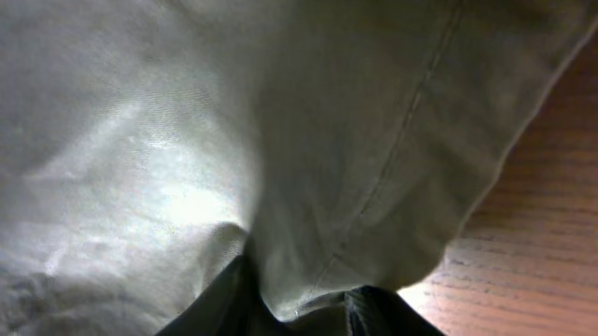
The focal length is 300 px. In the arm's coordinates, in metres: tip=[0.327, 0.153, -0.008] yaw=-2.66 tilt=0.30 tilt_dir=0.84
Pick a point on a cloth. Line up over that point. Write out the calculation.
Cloth: pixel (287, 131)
Spot straight below the gripper: (295, 277)
Error right in the picture ≈ -0.007 m
Error up in the picture ≈ 0.043 m
Picture right, in the arm's axes = (cos(yaw), sin(yaw)) = (cos(-2.66), sin(-2.66)) = (-0.886, -0.463)
Picture up, in the arm's axes = (-sin(yaw), cos(yaw)) = (0.463, -0.886)
Move = error right × picture right + error up × picture up = -0.007 × (-0.886, -0.463) + 0.043 × (0.463, -0.886) = (0.026, -0.035) m
Target = tip + move = (0.327, 0.153) + (0.026, -0.035) = (0.353, 0.118) m
Length of the move = √(0.026² + (-0.035)²) = 0.044 m
Lined up before the move (within 0.02 m)? 0.044 ≥ 0.02, so no
